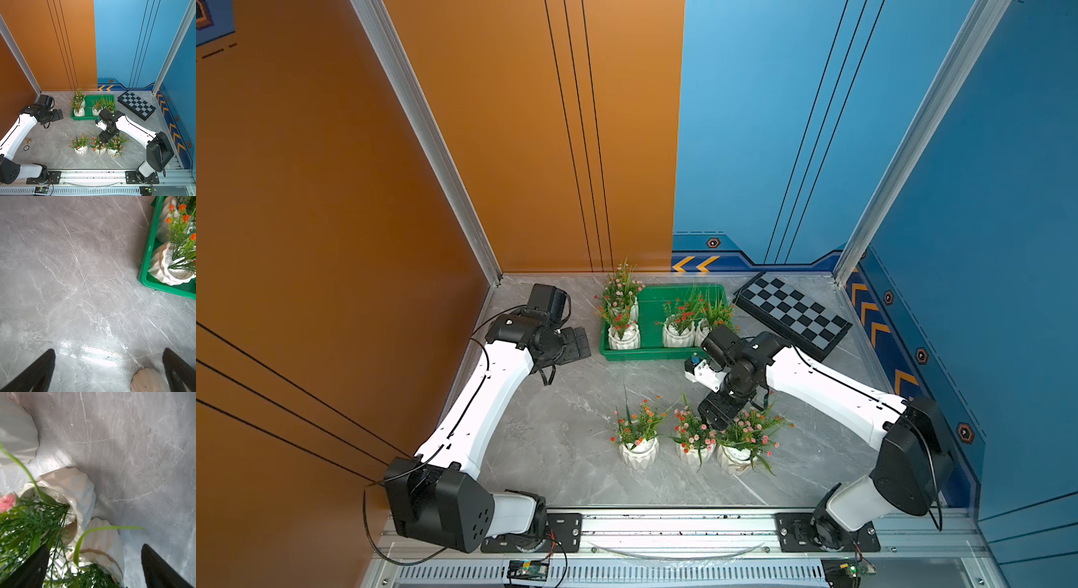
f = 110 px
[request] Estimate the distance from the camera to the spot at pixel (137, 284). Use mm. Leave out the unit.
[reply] 279
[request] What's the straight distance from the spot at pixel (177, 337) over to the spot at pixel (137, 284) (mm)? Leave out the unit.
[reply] 179
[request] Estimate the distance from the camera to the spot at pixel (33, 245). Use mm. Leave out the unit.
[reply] 275
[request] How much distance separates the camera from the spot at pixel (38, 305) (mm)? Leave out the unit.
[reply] 278
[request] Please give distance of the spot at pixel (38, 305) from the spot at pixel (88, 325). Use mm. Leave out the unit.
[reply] 125
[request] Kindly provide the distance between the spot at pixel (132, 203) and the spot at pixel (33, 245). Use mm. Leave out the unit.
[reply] 265
